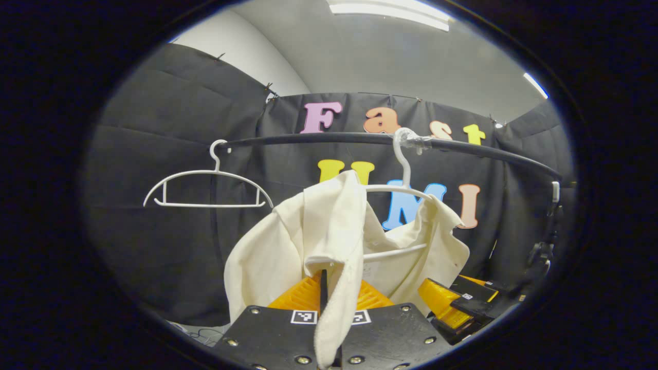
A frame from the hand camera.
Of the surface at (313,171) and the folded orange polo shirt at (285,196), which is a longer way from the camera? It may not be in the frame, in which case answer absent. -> absent
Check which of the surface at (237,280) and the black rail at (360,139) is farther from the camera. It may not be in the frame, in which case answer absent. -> black rail at (360,139)
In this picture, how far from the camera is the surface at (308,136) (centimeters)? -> 27.6
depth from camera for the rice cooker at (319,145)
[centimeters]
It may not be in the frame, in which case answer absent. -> absent
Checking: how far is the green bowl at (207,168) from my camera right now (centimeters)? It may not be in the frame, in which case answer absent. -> absent
